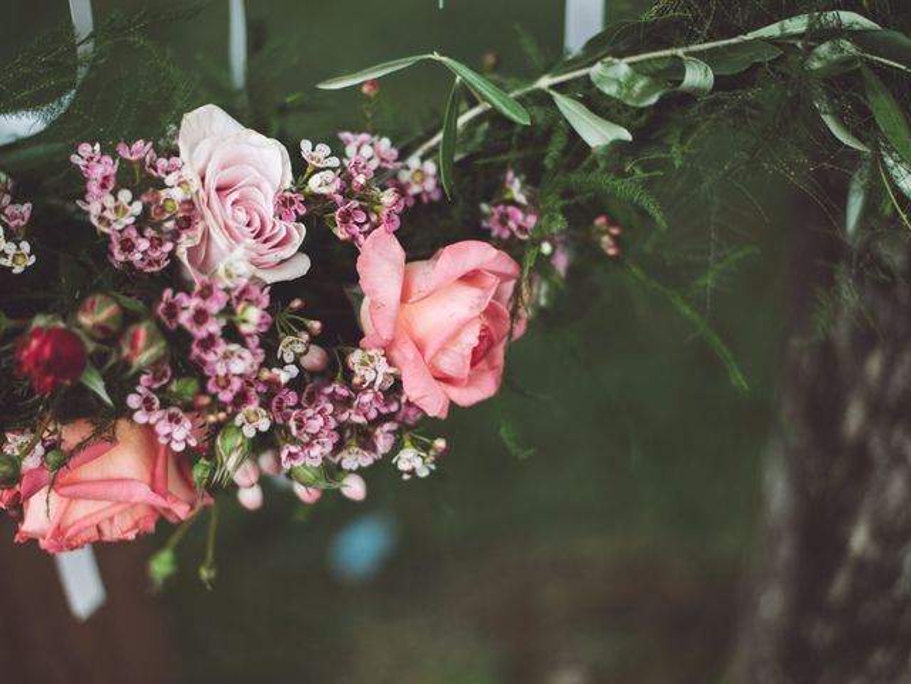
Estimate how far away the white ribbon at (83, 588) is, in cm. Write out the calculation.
Edge pixels: (68, 551), (88, 619)
Real size ≈ 2.9 cm
Size in pixels = √((88 - 68)² + (619 - 551)²) = 71 px
Focal length ≈ 1580 px
Distance from the camera = focal length · real size / size in pixels = 1580 · 2.9 / 71 = 64.5 cm
